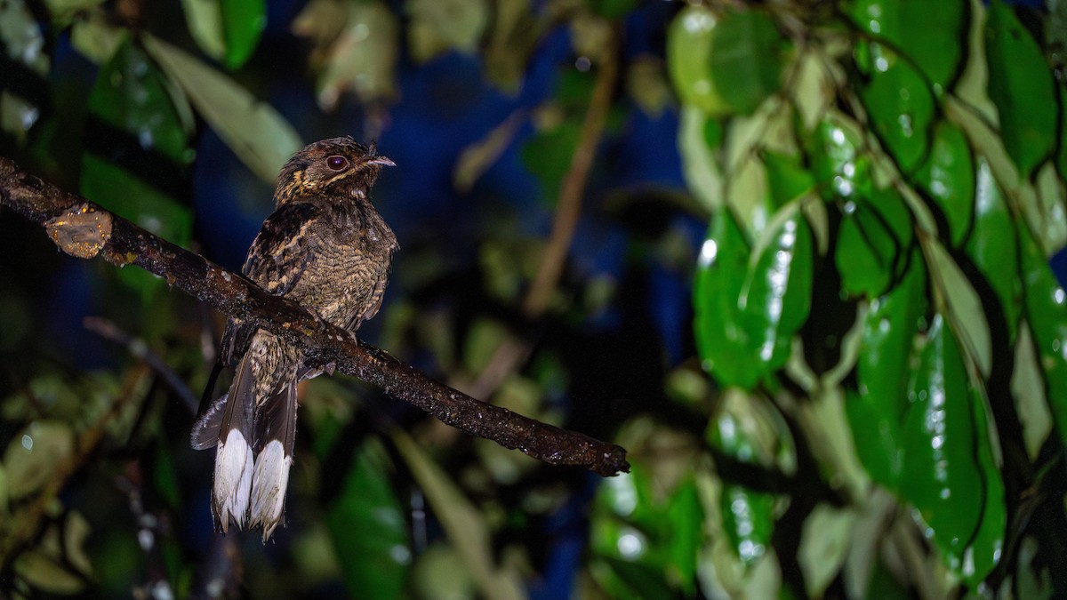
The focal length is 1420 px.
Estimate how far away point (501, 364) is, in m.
1.255
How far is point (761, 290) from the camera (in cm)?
88.3
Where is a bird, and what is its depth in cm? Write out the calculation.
Pixel: (324, 284)
Opposite edges: (222, 531), (353, 140)
Size in the image = √((353 − 222)² + (531 − 140)²) = 412 px
True size ≈ 22.8 cm
Distance from the camera = focal length × true size ÷ size in the image = 1420 × 22.8 ÷ 412 = 78.6 cm
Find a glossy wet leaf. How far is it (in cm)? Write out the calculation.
Pixel: (950, 456)
Opposite edges: (934, 315), (969, 578)
Size in the image = √((969 − 934)² + (578 − 315)²) = 265 px
True size ≈ 16.3 cm
Distance from the camera = focal length × true size ÷ size in the image = 1420 × 16.3 ÷ 265 = 87.3 cm
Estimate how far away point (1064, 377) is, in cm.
95.6
